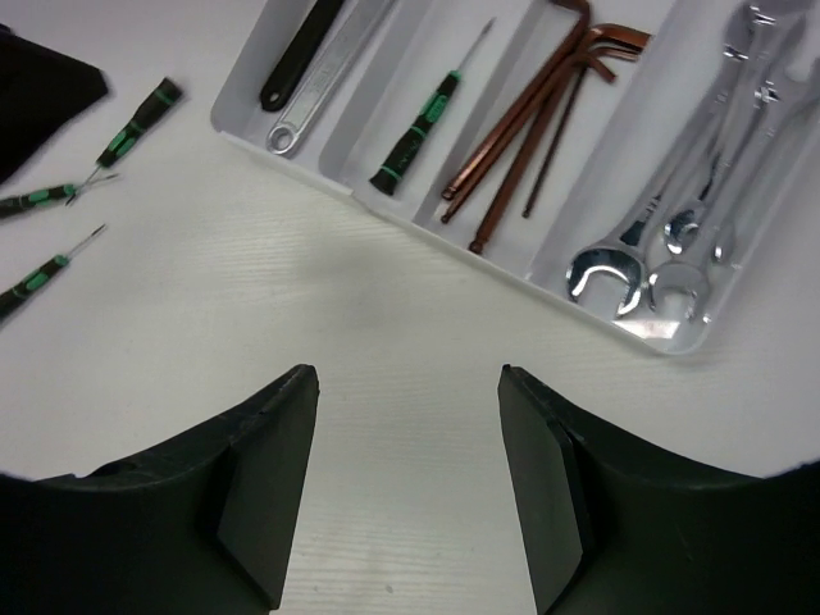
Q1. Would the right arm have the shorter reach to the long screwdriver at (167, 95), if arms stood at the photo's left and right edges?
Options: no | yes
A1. no

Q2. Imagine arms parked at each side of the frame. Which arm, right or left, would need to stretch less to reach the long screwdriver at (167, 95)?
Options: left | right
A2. left

